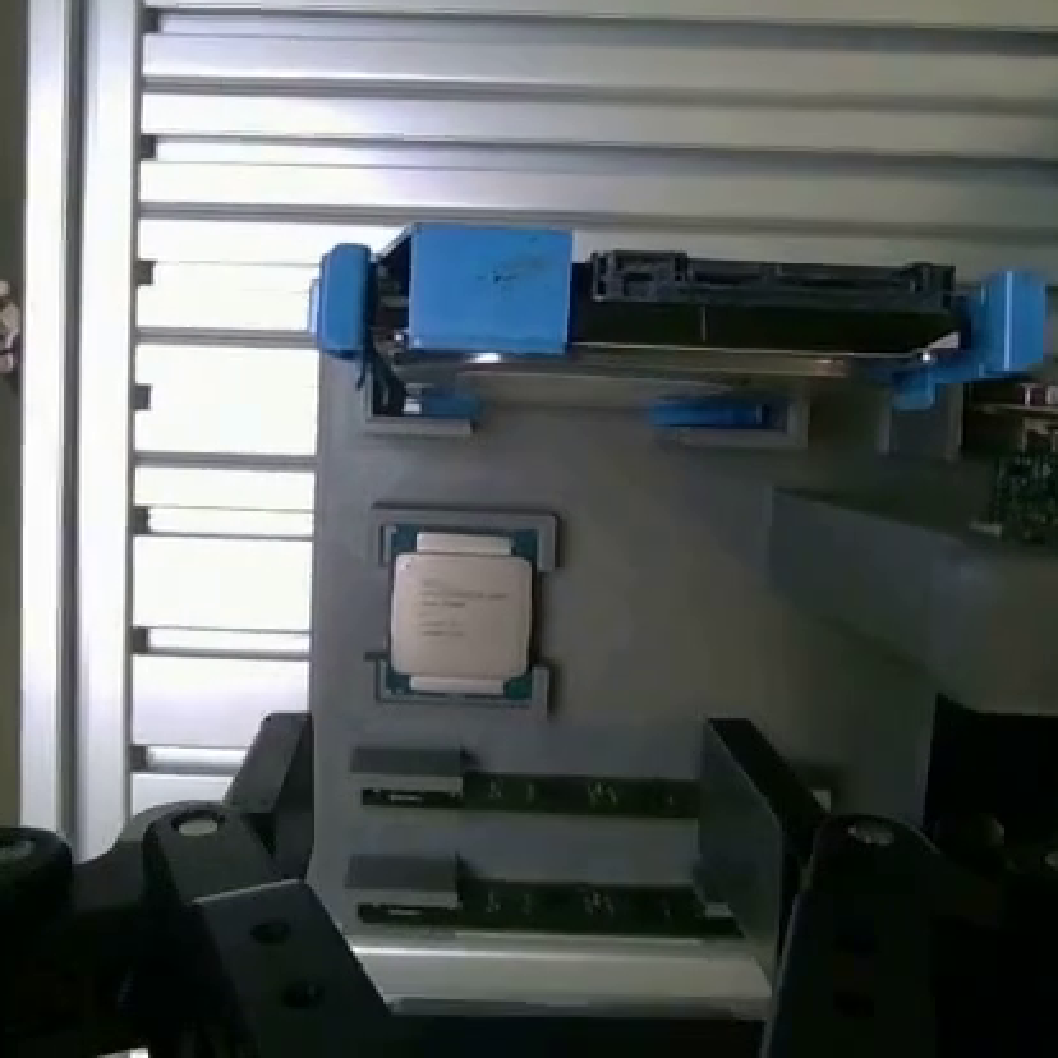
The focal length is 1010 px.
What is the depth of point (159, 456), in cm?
32.7
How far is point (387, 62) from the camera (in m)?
0.318
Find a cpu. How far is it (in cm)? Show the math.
Pixel: (466, 612)
Opposite edges: (458, 694), (465, 531)
Span in the image = √((465 - 458)² + (694 - 531)²) = 163 px
Physical span ≈ 5.0 cm
Distance from the camera = focal length × physical span / span in the image = 1010 × 5.0 / 163 = 31.0 cm
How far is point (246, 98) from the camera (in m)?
0.320
